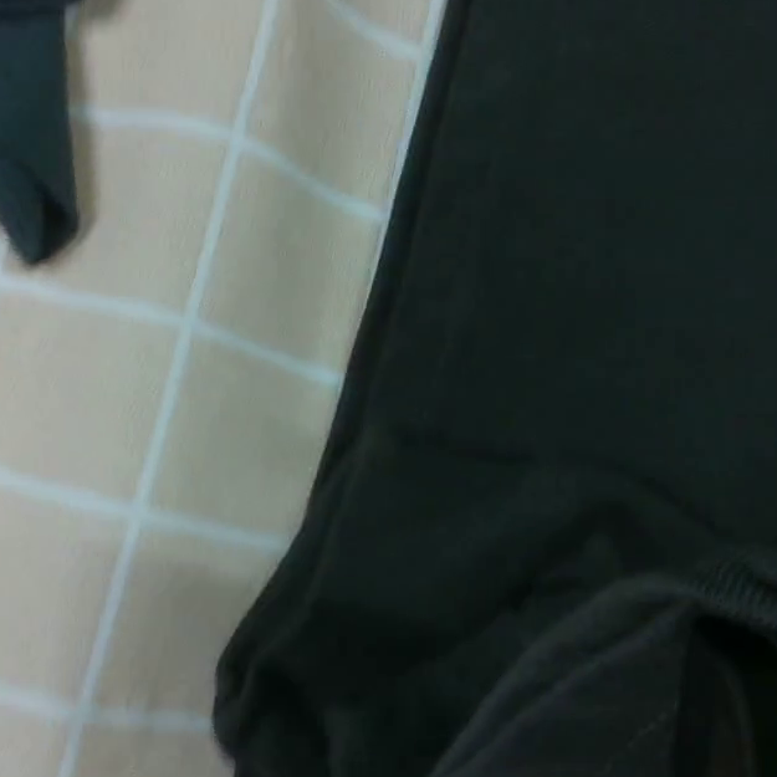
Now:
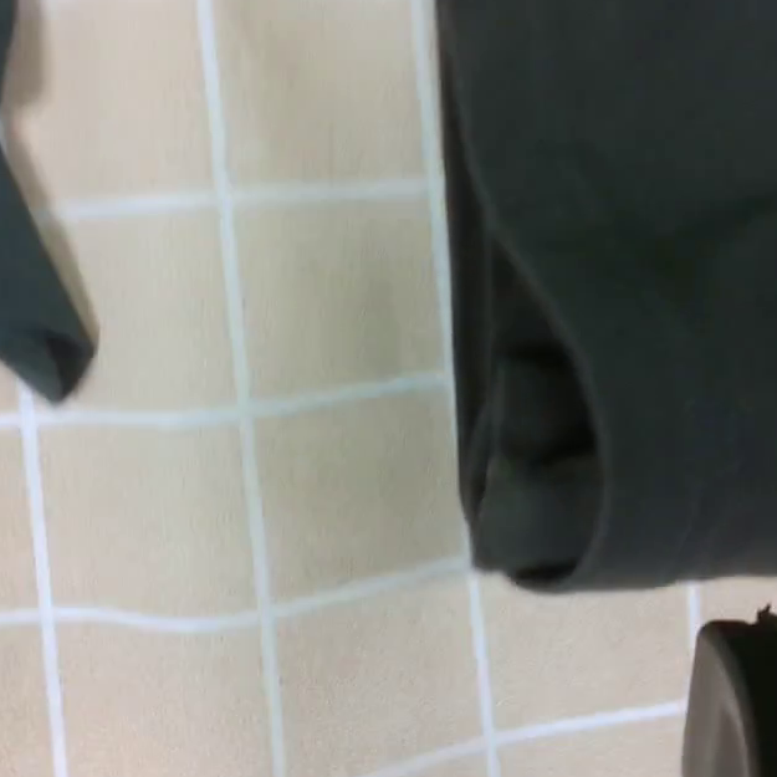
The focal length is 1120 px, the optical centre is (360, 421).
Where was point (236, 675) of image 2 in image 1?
[77, 579]
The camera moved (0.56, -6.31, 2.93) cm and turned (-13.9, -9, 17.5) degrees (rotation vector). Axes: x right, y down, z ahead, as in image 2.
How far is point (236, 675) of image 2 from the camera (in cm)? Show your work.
In image 1: (77, 579)
Lens distortion: small
Without the rotation = (77, 579) rotated by (13.9, 9, -17.5) degrees = (276, 358)
Shift in y = 358 - 675 = -317 px
Pixels from centre = 358 - 421 = -63 px
Depth = (focal length * move down - pixels from centre * move ahead) / shift = (1120 * (-6.31) - (-63) * 2.93) / (-317) = (-7067.2 - (-184.59)) / (-317) = -6882.61 / (-317) = 21.7 cm
